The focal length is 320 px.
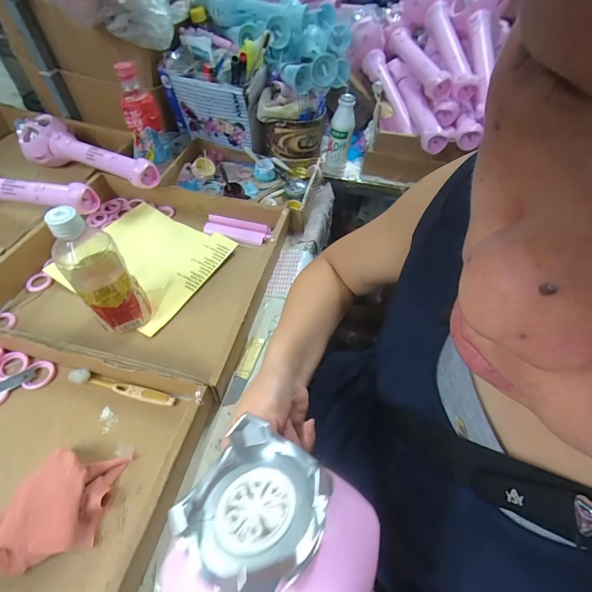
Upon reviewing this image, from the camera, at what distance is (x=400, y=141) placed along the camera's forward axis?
682 millimetres

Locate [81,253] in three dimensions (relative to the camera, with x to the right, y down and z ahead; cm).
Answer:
(-27.1, -5.4, 40.7)

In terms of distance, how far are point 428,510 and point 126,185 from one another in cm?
67.3

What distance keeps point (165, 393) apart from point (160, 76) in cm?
60.4

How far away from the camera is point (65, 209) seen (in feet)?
1.086

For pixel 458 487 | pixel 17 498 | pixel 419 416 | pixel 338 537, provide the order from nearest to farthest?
1. pixel 338 537
2. pixel 458 487
3. pixel 419 416
4. pixel 17 498

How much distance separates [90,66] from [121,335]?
1.769 ft

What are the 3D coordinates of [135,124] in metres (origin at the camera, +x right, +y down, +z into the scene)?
(-0.289, -0.309, 0.579)

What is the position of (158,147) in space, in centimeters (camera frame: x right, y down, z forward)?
(-26.7, -28.8, 62.4)

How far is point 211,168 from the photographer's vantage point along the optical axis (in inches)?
27.95

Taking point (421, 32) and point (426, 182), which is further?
point (421, 32)

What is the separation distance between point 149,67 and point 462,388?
0.730 metres

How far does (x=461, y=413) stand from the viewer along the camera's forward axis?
24.3 cm

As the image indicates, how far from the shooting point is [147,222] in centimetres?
59.4

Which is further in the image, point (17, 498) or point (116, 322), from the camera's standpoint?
point (116, 322)

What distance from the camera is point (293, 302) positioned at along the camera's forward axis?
1.239 ft

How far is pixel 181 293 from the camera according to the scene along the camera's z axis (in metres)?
0.496

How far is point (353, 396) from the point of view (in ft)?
1.515

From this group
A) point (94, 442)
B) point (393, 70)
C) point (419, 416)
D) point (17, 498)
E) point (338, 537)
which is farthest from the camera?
point (393, 70)

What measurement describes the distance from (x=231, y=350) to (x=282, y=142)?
48.3 cm

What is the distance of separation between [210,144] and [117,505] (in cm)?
67.8

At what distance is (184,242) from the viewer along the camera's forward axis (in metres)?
0.569

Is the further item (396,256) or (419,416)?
(396,256)
